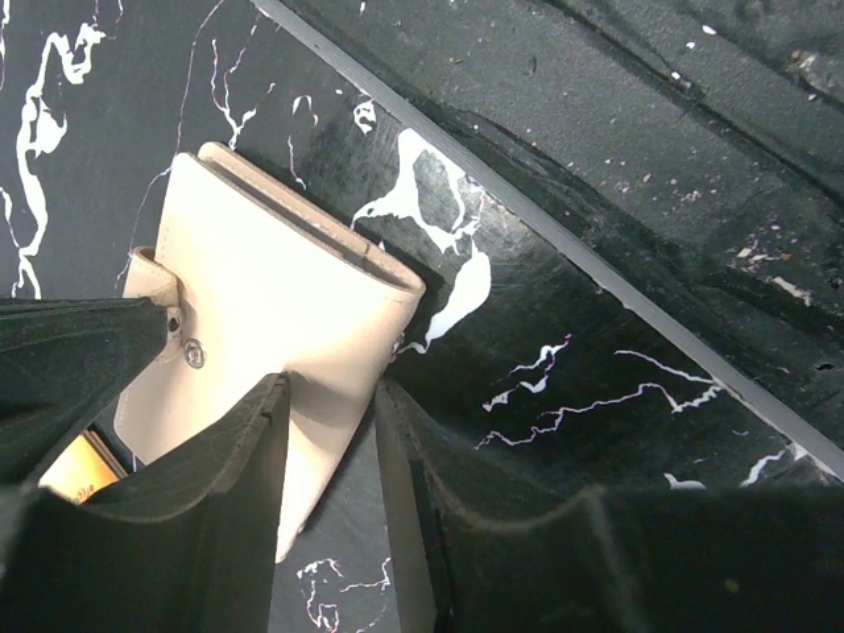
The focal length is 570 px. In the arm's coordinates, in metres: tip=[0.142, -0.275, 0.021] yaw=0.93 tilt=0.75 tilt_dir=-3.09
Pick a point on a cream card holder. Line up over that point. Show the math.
Cream card holder: pixel (297, 300)
Spot straight below the gripper: (329, 389)
Gap right in the picture ≈ -0.007 m
Gap up in the picture ≈ 0.025 m
Picture right, in the arm's axes = (cos(yaw), sin(yaw)) = (cos(0.93), sin(0.93)) = (0.598, 0.802)
Picture up, in the arm's axes = (-sin(yaw), cos(yaw)) = (-0.802, 0.598)
Move = gap right × picture right + gap up × picture up = -0.007 × (0.598, 0.802) + 0.025 × (-0.802, 0.598) = (-0.024, 0.009) m
Goal = tip + move = (0.142, -0.275) + (-0.024, 0.009) = (0.118, -0.266) m
Length of the move = √((-0.024)² + 0.009²) = 0.026 m
Lined up before moving (within 0.02 m)? 0.026 ≥ 0.02, so no
